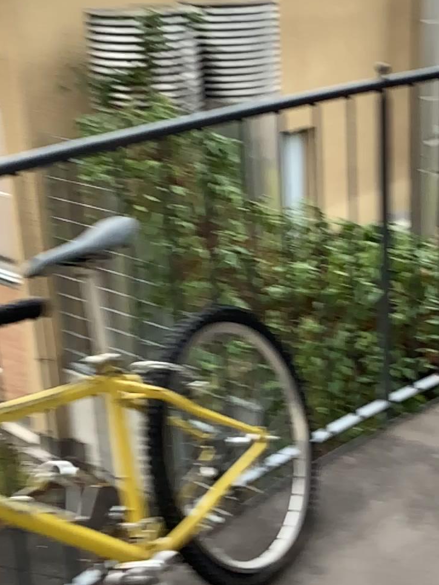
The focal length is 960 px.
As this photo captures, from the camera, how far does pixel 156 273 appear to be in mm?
2127

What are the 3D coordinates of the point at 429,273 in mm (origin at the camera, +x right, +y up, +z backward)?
(641, 57, -2907)

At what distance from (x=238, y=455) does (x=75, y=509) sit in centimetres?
39

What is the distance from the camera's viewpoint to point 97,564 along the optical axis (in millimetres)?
1811

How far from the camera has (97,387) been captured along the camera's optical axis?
1.88 m

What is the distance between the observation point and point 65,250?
6.18 feet

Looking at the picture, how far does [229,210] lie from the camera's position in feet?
7.63

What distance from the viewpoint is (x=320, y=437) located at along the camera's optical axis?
2643 mm

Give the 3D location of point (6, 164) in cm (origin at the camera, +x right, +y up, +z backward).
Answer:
(-40, 24, -181)

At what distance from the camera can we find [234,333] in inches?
91.6

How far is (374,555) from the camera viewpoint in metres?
2.26

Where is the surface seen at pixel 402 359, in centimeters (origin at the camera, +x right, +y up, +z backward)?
(56, -21, -292)

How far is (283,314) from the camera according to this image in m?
2.56
